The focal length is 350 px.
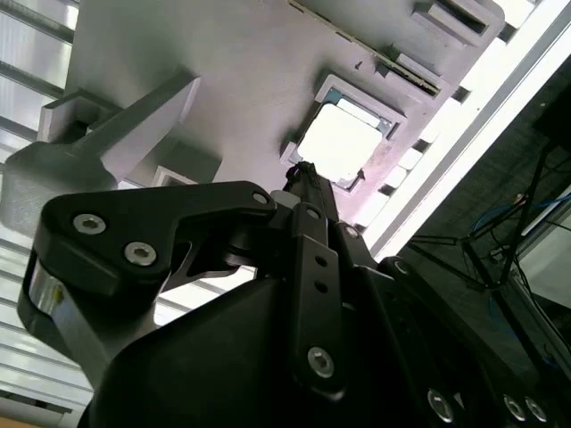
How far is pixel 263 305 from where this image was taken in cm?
8.1

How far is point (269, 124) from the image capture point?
0.768 ft

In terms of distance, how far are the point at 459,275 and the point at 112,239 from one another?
1.101 metres

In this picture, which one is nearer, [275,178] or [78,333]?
[78,333]

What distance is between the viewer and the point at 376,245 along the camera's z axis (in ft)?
0.960

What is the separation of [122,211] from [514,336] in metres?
1.931

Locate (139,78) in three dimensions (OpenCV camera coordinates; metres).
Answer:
(-0.091, -0.084, 0.222)

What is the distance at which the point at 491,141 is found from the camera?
239 mm

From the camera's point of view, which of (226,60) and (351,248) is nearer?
(351,248)

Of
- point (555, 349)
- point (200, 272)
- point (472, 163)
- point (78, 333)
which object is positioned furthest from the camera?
point (555, 349)

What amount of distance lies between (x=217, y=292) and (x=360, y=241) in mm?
231

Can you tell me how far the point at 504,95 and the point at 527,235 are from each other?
113.3 cm

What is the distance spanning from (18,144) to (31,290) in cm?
23.6

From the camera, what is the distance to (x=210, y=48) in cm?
21.0

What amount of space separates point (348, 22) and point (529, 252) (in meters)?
1.252

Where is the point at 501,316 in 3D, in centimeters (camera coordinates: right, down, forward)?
(94.2, 45.9, 151.5)

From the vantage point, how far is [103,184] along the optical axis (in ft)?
0.363

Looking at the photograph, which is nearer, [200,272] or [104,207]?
[104,207]

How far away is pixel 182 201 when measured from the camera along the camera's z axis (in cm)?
9.6

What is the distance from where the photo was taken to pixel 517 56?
211mm

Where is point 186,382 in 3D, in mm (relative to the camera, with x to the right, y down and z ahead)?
(-16, 28, 57)

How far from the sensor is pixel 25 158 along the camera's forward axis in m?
0.102

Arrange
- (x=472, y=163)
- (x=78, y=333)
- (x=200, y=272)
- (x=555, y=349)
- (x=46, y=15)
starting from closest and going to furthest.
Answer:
(x=78, y=333), (x=200, y=272), (x=46, y=15), (x=472, y=163), (x=555, y=349)
